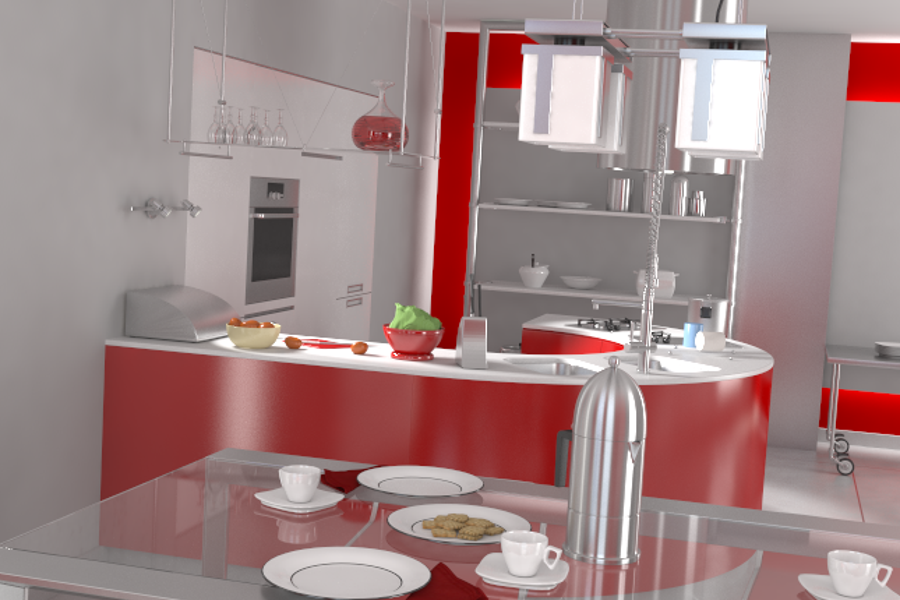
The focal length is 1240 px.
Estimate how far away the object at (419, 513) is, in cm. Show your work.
Edge pixels: (387, 519), (528, 529)
Physical size ~ 21.1 cm
Apparent size = sqrt((528 - 387)**2 + (529 - 519)**2) = 141 px
Distance from the camera = focal length * physical size / apparent size = 1240 * 21.1 / 141 = 185.6 cm
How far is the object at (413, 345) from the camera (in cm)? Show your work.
Edge pixels: (383, 330), (443, 333)
Physical size ~ 22.2 cm
Apparent size = sqrt((443 - 383)**2 + (333 - 330)**2) = 60 px
Distance from the camera = focal length * physical size / apparent size = 1240 * 22.2 / 60 = 458.8 cm
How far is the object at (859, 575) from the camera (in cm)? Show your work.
Edge pixels: (828, 570), (891, 570)
Physical size ~ 8.4 cm
Apparent size = 891 - 828 = 63 px
Distance from the camera = focal length * physical size / apparent size = 1240 * 8.4 / 63 = 165.3 cm
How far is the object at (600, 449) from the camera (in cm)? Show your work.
Edge pixels: (613, 358), (600, 563)
Physical size ~ 29.5 cm
Apparent size = sqrt((613 - 600)**2 + (563 - 358)**2) = 205 px
Distance from the camera = focal length * physical size / apparent size = 1240 * 29.5 / 205 = 178.4 cm
